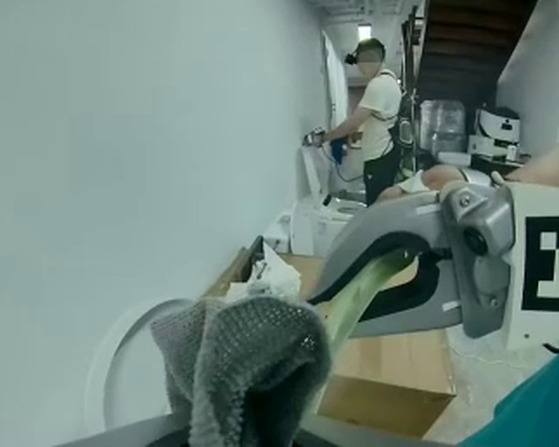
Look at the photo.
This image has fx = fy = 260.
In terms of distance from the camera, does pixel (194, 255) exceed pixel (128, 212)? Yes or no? Yes.
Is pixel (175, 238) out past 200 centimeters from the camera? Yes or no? No.
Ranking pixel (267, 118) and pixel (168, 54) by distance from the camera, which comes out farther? pixel (267, 118)
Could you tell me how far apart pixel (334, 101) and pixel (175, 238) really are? Around 390.8 centimeters, point to point.
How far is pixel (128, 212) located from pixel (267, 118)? About 108.7 centimeters, straight-line.
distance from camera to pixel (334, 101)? The camera is 396.1 centimeters from pixel (334, 101).
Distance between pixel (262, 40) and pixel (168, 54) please About 89.0 centimeters apart.
